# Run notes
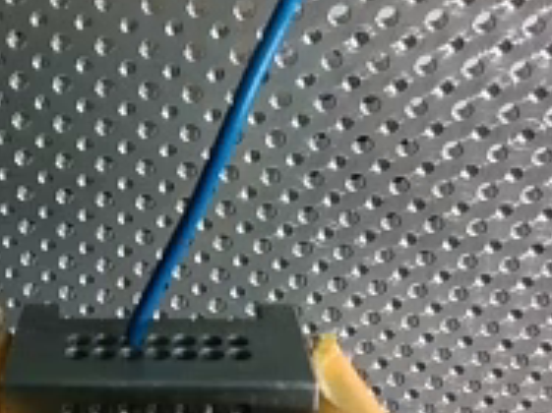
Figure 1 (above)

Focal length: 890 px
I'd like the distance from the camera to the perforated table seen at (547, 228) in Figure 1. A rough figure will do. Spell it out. Forty-five centimetres.
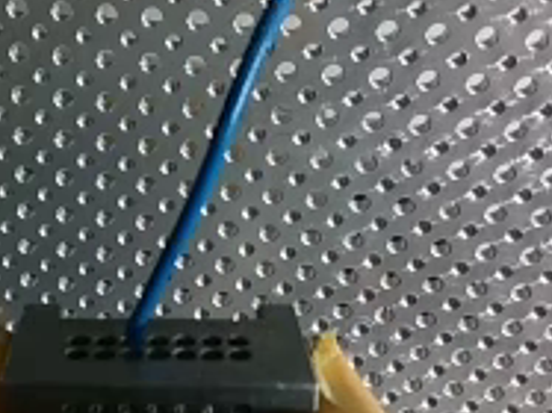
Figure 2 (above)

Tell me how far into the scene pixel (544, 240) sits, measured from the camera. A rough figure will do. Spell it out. Forty-three centimetres.
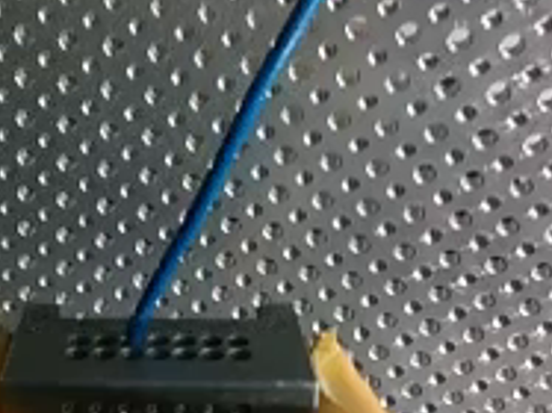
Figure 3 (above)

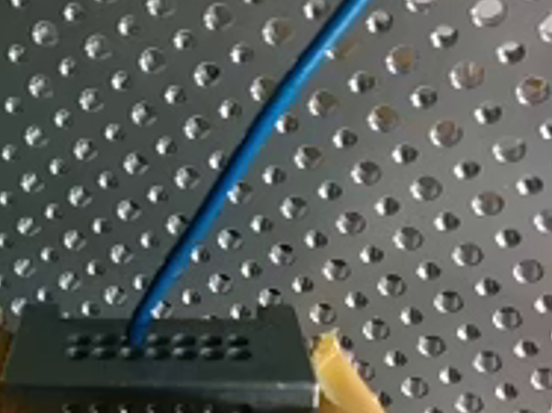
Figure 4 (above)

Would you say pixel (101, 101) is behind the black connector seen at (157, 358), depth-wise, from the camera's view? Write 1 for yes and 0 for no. 1
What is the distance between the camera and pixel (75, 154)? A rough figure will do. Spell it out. Thirty-three centimetres.
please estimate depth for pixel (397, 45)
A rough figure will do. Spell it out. Twenty-nine centimetres.
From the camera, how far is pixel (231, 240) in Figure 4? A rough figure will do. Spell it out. Thirty-four centimetres.
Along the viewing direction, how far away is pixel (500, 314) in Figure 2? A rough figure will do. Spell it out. Forty-five centimetres.
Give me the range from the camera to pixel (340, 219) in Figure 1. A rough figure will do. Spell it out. Forty-five centimetres.
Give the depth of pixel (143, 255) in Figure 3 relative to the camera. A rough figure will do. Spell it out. Forty-three centimetres.
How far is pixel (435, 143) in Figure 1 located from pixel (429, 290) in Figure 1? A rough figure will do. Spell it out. Eight centimetres.
